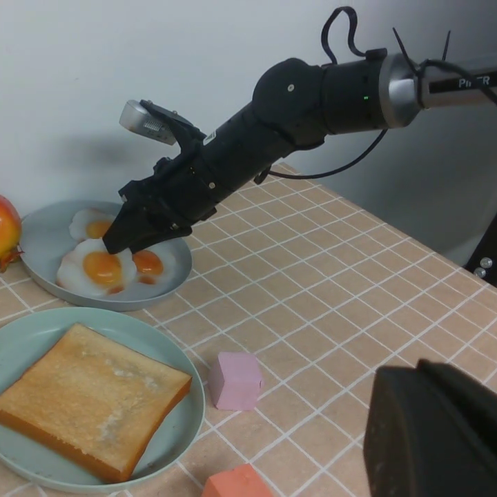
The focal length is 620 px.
the egg at pixel (x=96, y=273) width, estimated: 51 mm
